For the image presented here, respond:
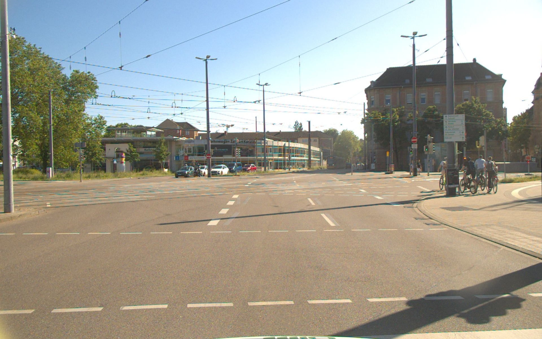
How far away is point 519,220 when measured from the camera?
40.6 feet

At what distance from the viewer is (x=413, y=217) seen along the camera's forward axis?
46.2 ft

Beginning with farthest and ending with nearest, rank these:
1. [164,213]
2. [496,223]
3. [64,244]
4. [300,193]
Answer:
[300,193]
[164,213]
[496,223]
[64,244]

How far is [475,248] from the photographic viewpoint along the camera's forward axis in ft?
28.7

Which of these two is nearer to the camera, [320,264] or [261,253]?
[320,264]

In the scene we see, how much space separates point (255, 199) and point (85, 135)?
6455cm

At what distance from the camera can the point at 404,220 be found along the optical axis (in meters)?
13.4

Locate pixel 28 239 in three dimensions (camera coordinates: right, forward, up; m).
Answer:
(-5.16, 9.54, -1.44)

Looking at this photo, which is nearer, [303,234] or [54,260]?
[54,260]

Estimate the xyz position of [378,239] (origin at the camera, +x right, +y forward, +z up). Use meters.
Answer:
(2.20, 9.74, -1.49)

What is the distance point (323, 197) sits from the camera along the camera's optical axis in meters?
21.0

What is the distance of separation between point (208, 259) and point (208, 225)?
4.50 m

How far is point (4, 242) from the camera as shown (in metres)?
9.25

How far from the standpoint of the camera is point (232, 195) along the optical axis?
22.2m

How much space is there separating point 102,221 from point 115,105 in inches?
743

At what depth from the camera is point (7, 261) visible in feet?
24.2

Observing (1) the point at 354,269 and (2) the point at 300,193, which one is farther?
(2) the point at 300,193

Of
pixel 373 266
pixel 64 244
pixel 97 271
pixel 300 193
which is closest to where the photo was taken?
pixel 97 271

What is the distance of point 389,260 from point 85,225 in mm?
8120

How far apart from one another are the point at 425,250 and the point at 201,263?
164 inches

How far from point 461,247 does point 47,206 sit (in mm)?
14651

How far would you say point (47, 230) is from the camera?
1100 centimetres

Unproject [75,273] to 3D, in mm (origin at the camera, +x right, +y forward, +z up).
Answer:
(-2898, 6604, -1465)
